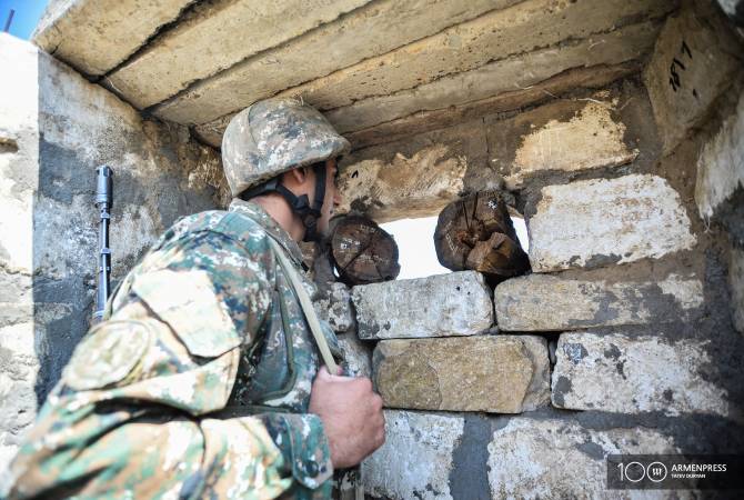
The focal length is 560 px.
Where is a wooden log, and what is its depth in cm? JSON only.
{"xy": [480, 237], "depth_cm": 126.6}
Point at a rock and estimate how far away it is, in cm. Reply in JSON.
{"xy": [592, 303], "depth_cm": 112.4}
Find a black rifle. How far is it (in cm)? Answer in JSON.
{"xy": [103, 237], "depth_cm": 114.1}
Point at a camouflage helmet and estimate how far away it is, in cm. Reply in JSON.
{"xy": [275, 141], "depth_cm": 110.5}
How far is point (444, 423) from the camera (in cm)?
122.1
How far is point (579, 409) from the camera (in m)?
1.104
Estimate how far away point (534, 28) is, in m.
0.994
